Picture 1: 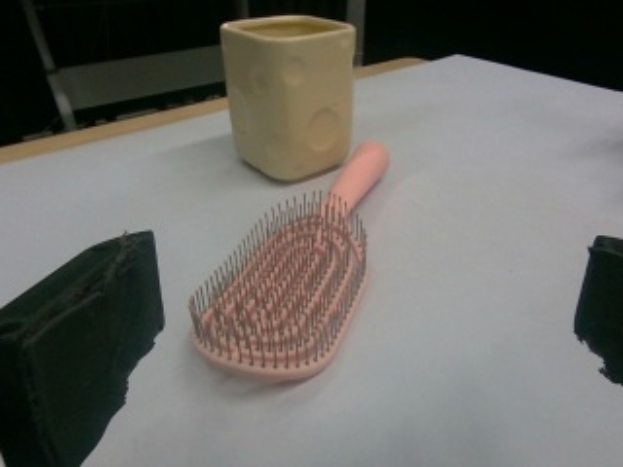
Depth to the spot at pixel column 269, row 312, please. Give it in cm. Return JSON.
{"value_cm": 21.0}
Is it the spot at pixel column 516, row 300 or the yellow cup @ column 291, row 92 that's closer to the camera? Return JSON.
{"value": "spot at pixel column 516, row 300"}
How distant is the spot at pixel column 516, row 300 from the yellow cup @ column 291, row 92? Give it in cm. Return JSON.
{"value_cm": 19.8}
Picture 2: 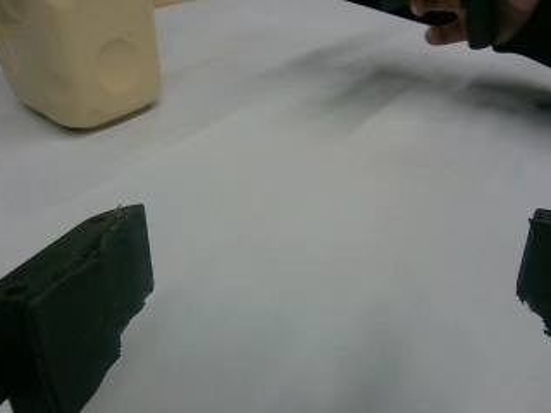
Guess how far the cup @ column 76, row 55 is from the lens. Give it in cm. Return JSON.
{"value_cm": 22.5}
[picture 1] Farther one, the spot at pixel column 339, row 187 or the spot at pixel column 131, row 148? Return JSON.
{"value": "spot at pixel column 131, row 148"}
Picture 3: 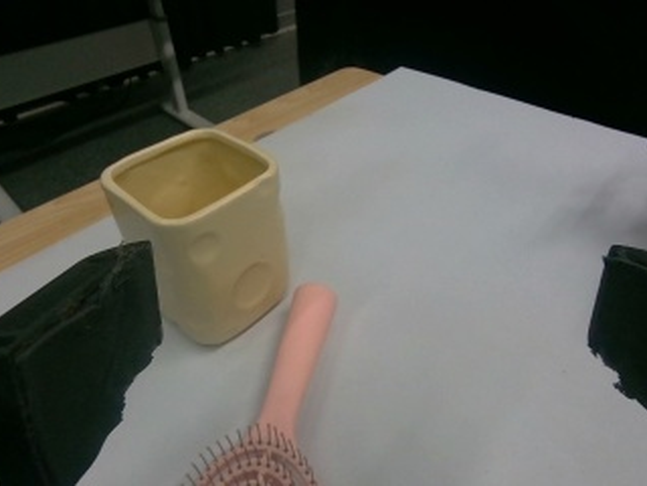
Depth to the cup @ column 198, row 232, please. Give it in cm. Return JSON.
{"value_cm": 22.6}
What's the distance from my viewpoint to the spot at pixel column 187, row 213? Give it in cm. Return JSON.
{"value_cm": 30.8}
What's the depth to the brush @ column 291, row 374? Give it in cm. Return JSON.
{"value_cm": 25.1}
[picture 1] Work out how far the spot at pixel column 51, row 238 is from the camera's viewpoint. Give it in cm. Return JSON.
{"value_cm": 28.6}
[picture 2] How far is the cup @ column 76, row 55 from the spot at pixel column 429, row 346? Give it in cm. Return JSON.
{"value_cm": 24.7}
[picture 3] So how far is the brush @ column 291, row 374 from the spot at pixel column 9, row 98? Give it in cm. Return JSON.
{"value_cm": 163.0}
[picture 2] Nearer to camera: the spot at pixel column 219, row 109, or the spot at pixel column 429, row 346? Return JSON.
{"value": "spot at pixel column 429, row 346"}
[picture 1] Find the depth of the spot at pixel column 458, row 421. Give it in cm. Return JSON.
{"value_cm": 17.6}
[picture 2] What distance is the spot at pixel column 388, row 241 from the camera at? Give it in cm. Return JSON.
{"value_cm": 21.0}
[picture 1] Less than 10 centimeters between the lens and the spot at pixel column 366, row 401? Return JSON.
{"value": false}
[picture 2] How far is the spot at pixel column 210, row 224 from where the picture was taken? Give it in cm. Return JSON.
{"value_cm": 20.9}
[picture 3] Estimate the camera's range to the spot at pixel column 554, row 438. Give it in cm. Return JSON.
{"value_cm": 24.3}
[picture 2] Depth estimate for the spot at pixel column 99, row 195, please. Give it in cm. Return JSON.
{"value_cm": 21.9}
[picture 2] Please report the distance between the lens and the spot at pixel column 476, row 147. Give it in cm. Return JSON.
{"value_cm": 29.4}
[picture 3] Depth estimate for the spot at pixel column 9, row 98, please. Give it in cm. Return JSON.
{"value_cm": 142.5}
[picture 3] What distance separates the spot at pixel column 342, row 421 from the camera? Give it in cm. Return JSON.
{"value_cm": 25.4}
